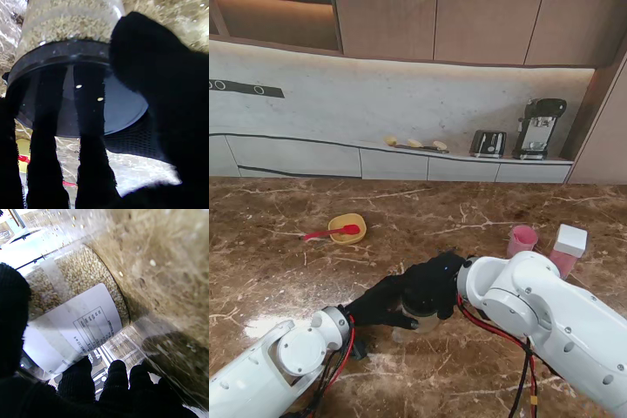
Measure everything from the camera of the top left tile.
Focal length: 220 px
Question: Judge whether the grain jar seen at <68, 7> lies more than 0.06m away from the camera.
Answer: Yep

Question: Judge whether the black lid seen at <124, 109> lies more than 0.3m away from the camera.
Answer: Nope

Question: Judge whether the point at <43, 69> lies more than 0.21m away from the camera.
Answer: Nope

